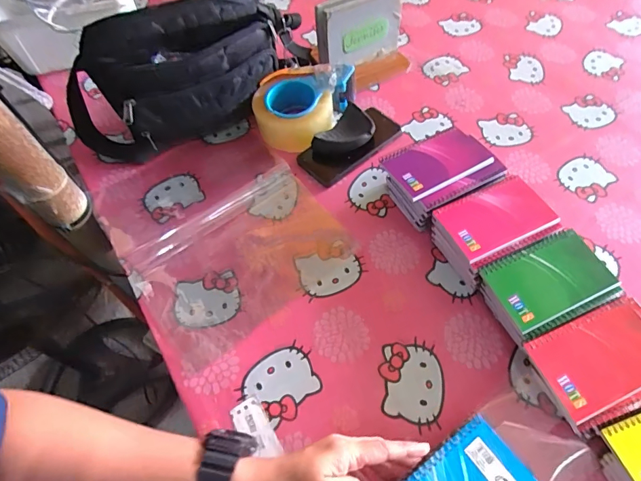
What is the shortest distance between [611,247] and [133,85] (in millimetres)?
672

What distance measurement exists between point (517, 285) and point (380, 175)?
0.262 m

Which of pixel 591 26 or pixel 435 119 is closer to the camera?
pixel 435 119

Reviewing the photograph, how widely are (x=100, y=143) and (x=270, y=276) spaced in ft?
1.169

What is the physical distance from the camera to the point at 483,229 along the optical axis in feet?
1.546

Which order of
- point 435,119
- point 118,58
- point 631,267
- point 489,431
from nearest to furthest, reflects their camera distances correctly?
1. point 489,431
2. point 631,267
3. point 118,58
4. point 435,119

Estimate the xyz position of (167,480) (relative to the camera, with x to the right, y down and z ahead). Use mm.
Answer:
(-111, 178, 315)

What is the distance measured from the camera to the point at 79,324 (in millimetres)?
1387

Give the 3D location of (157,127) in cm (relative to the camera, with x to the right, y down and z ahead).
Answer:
(-24.5, -17.3, 65.7)

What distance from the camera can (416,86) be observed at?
71.2cm

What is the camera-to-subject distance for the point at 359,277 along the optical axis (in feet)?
1.702

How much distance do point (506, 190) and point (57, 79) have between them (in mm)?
799

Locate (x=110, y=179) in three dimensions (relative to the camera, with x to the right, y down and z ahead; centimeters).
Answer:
(-31.0, -9.1, 64.9)

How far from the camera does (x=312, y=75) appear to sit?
649 millimetres

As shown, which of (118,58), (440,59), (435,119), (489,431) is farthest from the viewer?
(440,59)

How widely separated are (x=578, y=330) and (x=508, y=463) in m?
0.154

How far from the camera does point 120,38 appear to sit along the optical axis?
0.562 m

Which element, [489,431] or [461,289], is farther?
[461,289]

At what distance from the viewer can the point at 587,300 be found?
0.411 meters

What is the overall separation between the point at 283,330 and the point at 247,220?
17.3cm

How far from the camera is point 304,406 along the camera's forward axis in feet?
1.464

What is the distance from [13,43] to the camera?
740 millimetres

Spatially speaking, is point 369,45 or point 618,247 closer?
point 618,247
